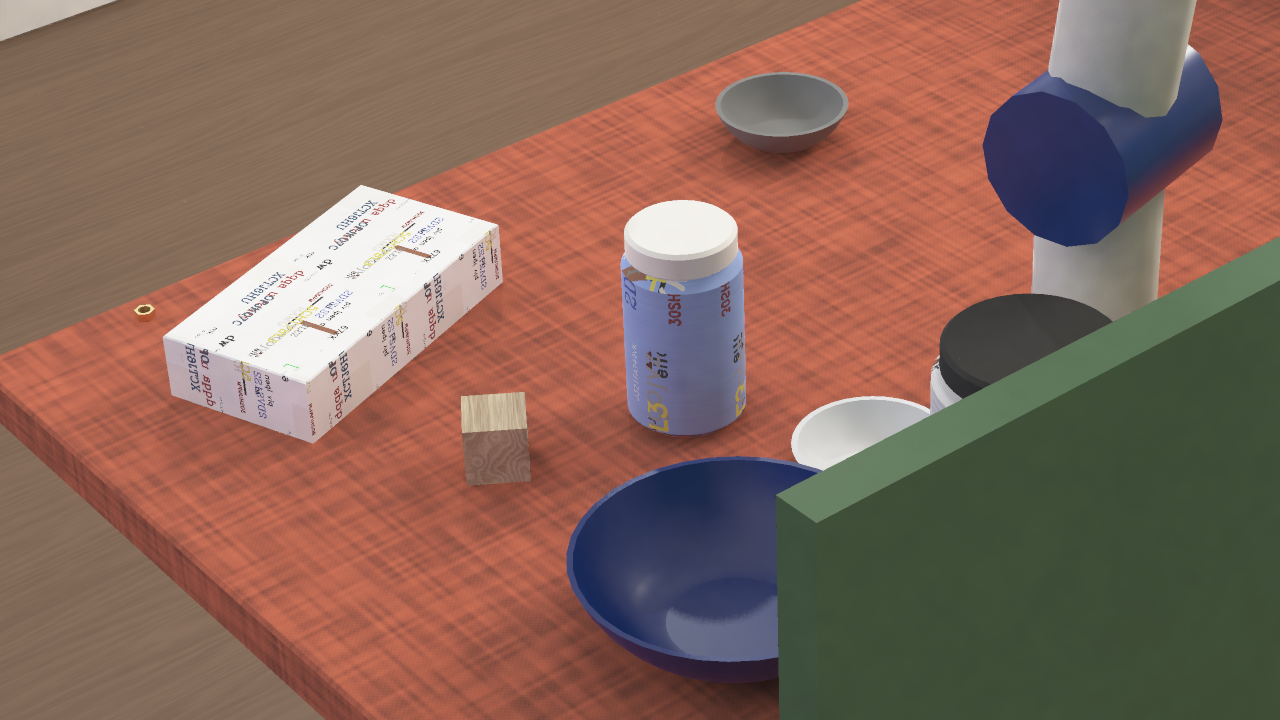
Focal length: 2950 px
[request] What distance is the nut located at <144, 313> from the camera at?
[reply] 1.59 meters
[request] Which is nearest the camera out of the block located at <495, 438> and pixel <701, 105>?
[reply] the block located at <495, 438>
[request] How much distance separates the camera from the box located at <333, 312>?
[reply] 1.52 meters
[request] How far is pixel <919, 314> from where the picture was taken?
[reply] 1.57 meters
[request] Determine whether pixel <1181, 37> is positioned at a distance of less than 3 meters from the camera. Return a boolean.
[reply] true
[request] Straight-line distance, the box located at <333, 312> to the nut located at <144, 313>?
[reply] 0.13 meters
